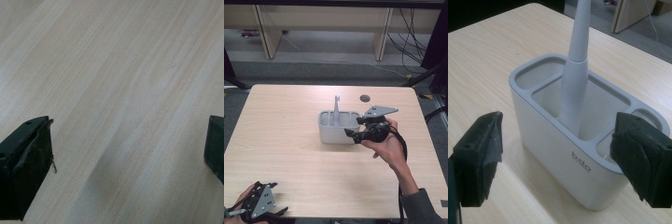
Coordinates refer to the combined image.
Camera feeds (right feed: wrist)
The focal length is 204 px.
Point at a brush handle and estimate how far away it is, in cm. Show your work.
Location: (575, 79)
Edges: (565, 65), (587, 68)
Size in pixels = √((587 − 565)² + (68 − 65)²) = 22 px
Real size ≈ 1.8 cm
Depth = focal length × real size ÷ size in pixels = 204 × 1.8 ÷ 22 = 16.7 cm
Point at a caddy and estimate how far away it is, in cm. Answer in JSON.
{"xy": [552, 144], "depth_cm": 19.3}
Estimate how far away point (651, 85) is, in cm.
36.0
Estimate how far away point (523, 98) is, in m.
0.19
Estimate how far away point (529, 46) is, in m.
0.44
